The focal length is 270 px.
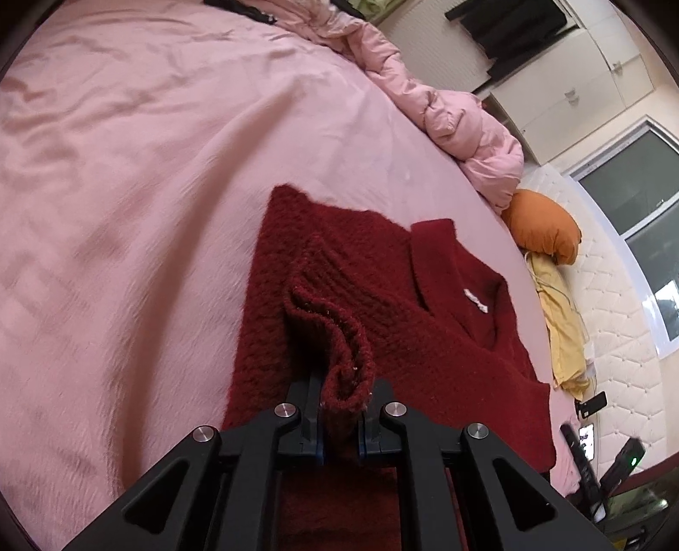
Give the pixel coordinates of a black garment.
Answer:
[506,22]

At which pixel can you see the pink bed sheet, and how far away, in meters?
(135, 203), 0.098 meters

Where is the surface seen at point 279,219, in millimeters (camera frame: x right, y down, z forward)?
(-31, -29, 133)

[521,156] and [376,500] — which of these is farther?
[521,156]

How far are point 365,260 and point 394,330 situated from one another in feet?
0.189

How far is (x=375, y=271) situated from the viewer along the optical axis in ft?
0.609

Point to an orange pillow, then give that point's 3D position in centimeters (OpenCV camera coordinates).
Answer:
(545, 224), at (76.1, -19.9, 75.4)

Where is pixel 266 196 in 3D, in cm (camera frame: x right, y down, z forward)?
(-4.7, -5.1, 16.0)

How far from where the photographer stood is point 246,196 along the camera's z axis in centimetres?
15.0

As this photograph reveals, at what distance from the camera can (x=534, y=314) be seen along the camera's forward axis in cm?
57.5

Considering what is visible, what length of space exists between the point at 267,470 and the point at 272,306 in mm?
74

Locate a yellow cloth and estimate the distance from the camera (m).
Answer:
(562, 332), 0.625 m

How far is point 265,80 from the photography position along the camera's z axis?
24.4 centimetres

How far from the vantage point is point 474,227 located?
19.75 inches

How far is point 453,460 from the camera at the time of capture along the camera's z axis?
5.8 centimetres

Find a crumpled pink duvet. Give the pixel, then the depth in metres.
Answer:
(446, 113), 0.663 metres

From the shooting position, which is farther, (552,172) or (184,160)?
(552,172)

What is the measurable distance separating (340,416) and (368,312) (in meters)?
0.074

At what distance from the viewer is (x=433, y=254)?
25.0 centimetres

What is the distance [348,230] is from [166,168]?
12.8 cm

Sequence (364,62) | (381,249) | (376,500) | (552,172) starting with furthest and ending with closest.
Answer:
(552,172)
(364,62)
(381,249)
(376,500)

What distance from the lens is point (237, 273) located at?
12.4 centimetres
